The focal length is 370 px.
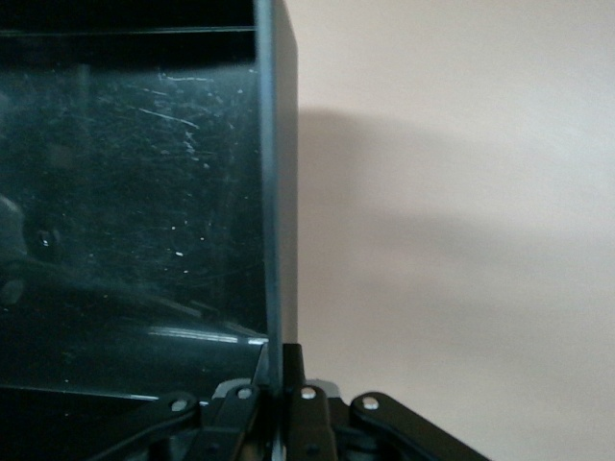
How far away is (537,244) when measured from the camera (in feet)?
1.084

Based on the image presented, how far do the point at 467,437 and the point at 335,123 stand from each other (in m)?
0.342

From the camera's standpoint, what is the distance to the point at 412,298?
1.138ft

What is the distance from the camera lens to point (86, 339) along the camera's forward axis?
0.794 ft

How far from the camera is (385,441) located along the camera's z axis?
0.097 meters

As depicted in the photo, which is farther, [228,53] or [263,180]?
[228,53]

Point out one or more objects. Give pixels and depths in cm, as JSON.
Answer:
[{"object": "thin wall", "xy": [273, 193], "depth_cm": 10.9}]

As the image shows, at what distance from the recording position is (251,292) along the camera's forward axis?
0.229 metres

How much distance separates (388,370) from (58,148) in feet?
1.075

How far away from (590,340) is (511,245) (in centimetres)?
12.7

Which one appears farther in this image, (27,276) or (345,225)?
(345,225)

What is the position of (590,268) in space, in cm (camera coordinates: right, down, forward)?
(25.4, 3.3, 33.4)

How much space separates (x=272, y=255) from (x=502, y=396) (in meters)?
0.360

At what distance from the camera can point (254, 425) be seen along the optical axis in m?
0.106

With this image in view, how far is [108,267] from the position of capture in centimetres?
23.0

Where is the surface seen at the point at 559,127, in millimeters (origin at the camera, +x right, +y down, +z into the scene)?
(208, -87, 307)

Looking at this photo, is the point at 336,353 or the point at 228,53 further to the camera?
the point at 336,353

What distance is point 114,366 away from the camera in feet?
0.801
